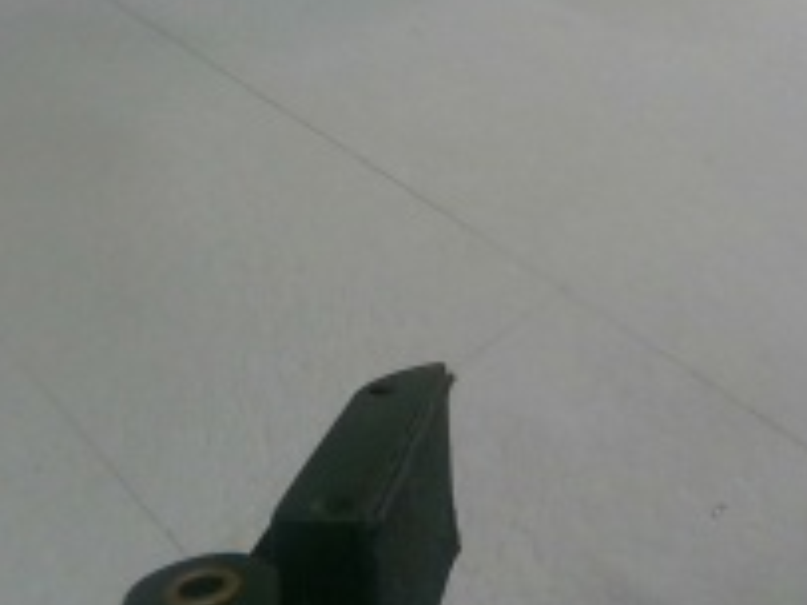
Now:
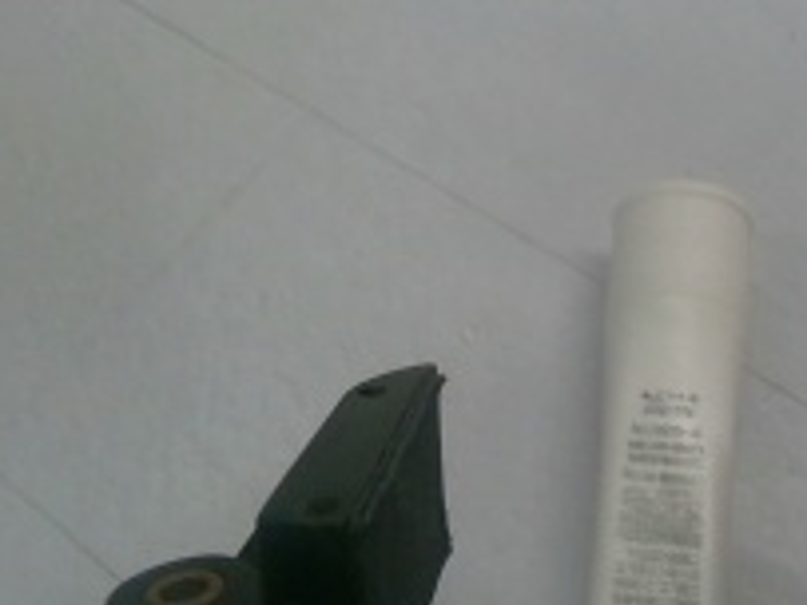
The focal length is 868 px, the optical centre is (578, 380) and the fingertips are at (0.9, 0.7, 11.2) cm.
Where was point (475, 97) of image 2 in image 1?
[717, 292]
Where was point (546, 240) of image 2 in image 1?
[794, 430]
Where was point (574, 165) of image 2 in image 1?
out of view
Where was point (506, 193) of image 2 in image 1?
[752, 380]
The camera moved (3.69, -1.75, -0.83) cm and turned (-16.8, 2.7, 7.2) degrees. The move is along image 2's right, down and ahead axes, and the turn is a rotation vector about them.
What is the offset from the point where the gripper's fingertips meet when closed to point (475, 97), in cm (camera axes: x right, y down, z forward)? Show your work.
In image 1: (717, 292)
Lens distortion: small
With the camera's turn undone = (717, 292) rotated by (16.8, -2.7, -7.2) degrees = (655, 5)
Disparity in x = 655 - 475 = 180 px
Pixels from centre = 655 - 578 = 77 px
Depth = (focal length × move right - pixels from centre × move ahead) / disparity = (868 × 3.69 - 77 × (-0.83)) / 180 = (3202.92 - (-63.91)) / 180 = 3266.83 / 180 = 18.1 cm
Right of the camera = (x - centre x) × depth / focal length = (475 - 578) × 18.1 / 868 = -2.1 cm
Down from the camera = (y - centre y) × depth / focal length = (97 - 380) × 18.1 / 868 = -5.9 cm
Offset = (right, down, depth) - fingertips = (-2.1, -5.9, 18.1) - (0.9, 0.7, 11.2) = (-3.0, -6.6, 6.9) cm
Between the fingers? no
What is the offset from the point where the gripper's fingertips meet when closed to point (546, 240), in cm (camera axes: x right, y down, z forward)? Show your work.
In image 1: (794, 430)
Lens distortion: small
With the camera's turn undone = (794, 430) rotated by (16.8, -2.7, -7.2) degrees = (745, 147)
Disparity in x = 745 - 546 = 199 px
Pixels from centre = 745 - 578 = 167 px
Depth = (focal length × move right - pixels from centre × move ahead) / disparity = (868 × 3.69 - 167 × (-0.83)) / 199 = (3202.92 - (-138.61)) / 199 = 3341.53 / 199 = 16.8 cm
Right of the camera = (x - centre x) × depth / focal length = (546 - 578) × 16.8 / 868 = -0.6 cm
Down from the camera = (y - centre y) × depth / focal length = (240 - 380) × 16.8 / 868 = -2.7 cm
Offset = (right, down, depth) - fingertips = (-0.6, -2.7, 16.8) - (0.9, 0.7, 11.2) = (-1.5, -3.4, 5.6) cm
Between the fingers? no
